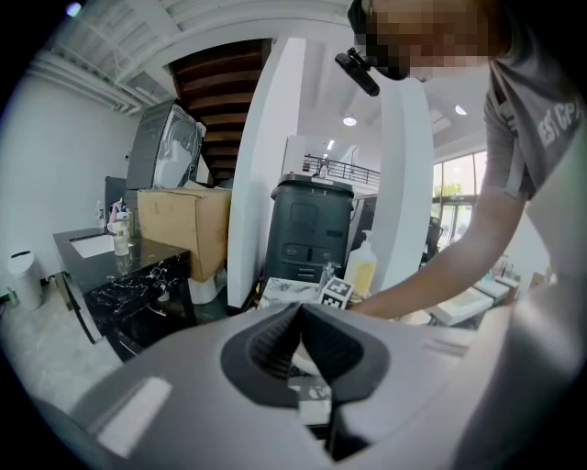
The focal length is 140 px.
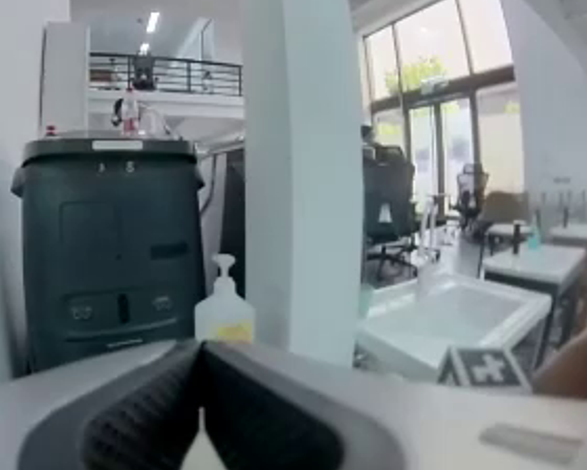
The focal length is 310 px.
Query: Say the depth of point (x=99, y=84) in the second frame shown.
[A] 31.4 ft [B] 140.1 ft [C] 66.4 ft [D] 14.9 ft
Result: [D] 14.9 ft
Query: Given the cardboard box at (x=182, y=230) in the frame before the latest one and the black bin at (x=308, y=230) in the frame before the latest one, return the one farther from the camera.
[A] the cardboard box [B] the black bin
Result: [B] the black bin
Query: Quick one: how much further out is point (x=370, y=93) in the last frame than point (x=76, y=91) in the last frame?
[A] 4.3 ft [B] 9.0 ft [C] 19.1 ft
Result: [C] 19.1 ft
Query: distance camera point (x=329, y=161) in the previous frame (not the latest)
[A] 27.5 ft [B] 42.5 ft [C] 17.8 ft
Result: [C] 17.8 ft
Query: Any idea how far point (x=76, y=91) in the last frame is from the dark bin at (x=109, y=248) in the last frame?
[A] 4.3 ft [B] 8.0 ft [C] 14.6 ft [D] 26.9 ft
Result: [A] 4.3 ft
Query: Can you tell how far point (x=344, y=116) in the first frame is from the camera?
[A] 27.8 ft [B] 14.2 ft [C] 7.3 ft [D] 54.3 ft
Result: [B] 14.2 ft
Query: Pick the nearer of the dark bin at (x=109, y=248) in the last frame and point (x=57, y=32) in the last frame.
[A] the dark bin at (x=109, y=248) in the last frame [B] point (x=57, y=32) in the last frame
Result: [A] the dark bin at (x=109, y=248) in the last frame
